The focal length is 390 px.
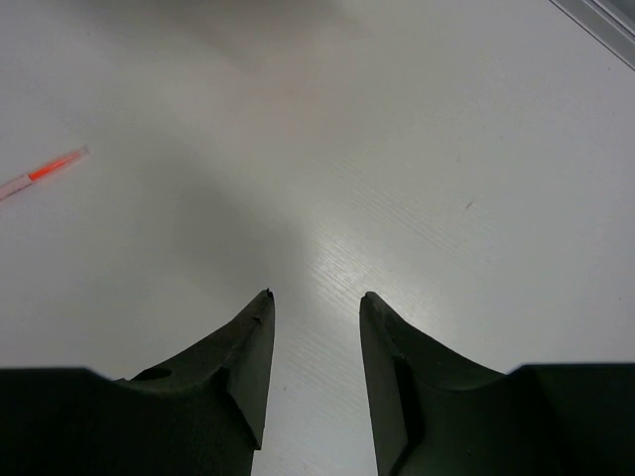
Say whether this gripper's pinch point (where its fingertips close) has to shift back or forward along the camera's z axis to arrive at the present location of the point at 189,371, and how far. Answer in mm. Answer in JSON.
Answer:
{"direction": "back", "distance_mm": 73}

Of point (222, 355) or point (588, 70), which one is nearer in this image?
point (222, 355)

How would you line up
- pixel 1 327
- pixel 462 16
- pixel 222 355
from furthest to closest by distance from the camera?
pixel 462 16 → pixel 1 327 → pixel 222 355

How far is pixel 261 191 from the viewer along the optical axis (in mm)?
358

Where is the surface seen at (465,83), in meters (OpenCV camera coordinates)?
(0.136, -0.154, 0.375)

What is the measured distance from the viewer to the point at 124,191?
0.35 meters

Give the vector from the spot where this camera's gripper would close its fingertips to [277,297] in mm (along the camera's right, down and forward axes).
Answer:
(-41, 29, 210)

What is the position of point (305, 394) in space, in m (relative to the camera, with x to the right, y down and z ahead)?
(-0.018, 0.140, 0.361)

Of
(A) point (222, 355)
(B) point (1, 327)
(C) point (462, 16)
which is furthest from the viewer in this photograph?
(C) point (462, 16)

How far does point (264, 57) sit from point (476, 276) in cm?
28.7

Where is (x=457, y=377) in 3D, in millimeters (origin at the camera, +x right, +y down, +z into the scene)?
(24, 24, 69)

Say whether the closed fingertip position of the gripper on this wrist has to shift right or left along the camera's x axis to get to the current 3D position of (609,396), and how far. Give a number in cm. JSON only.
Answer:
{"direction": "right", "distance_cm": 2.7}

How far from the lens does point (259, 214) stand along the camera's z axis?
1.173ft

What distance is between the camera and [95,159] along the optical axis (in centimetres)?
34.5

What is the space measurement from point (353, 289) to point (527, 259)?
174 millimetres

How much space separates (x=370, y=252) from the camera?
1.201 feet

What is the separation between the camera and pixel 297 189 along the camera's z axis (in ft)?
1.18

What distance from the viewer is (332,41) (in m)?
0.36

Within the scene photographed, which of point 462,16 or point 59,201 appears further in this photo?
point 462,16

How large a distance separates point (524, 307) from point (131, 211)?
15.00 inches

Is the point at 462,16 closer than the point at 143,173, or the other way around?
the point at 143,173

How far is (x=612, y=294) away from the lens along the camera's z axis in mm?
387

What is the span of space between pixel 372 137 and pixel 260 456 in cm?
31.5

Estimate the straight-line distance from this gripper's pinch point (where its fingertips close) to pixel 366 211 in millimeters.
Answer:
227

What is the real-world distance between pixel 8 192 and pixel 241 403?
1.217 ft

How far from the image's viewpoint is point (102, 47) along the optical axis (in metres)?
0.34

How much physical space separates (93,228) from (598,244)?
18.97 inches
